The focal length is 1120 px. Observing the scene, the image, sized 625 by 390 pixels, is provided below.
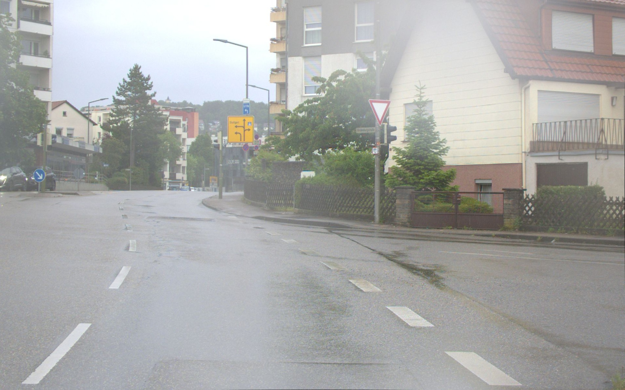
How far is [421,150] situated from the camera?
32.0 m

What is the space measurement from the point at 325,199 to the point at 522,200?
8.15 metres

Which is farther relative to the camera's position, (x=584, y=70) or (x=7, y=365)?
(x=584, y=70)

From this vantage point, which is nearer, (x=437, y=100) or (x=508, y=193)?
(x=508, y=193)

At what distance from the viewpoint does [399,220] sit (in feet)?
103

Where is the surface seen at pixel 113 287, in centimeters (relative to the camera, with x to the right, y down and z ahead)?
(-248, 120, 1405)

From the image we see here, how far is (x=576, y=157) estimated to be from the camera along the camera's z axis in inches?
1223

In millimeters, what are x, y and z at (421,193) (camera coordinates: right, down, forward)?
(3089, 64, 30977)

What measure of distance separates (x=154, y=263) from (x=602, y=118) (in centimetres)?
1990

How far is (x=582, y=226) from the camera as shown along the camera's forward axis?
94.1ft

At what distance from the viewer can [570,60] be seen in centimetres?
3355

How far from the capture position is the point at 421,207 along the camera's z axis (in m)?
31.1

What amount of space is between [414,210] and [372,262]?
1272cm

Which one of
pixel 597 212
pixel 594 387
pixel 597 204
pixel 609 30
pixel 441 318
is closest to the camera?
pixel 594 387

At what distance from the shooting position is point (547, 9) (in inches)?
1331

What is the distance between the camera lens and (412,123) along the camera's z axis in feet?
125

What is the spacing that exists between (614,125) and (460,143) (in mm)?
4841

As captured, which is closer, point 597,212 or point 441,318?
point 441,318

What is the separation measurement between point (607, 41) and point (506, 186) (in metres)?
5.66

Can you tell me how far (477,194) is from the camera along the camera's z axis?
114 ft

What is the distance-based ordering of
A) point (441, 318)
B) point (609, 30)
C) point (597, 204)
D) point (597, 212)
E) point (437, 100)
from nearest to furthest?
point (441, 318)
point (597, 204)
point (597, 212)
point (437, 100)
point (609, 30)

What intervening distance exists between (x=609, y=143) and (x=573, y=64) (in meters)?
2.64

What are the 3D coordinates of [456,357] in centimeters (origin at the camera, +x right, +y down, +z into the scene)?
(124, 141, 949)
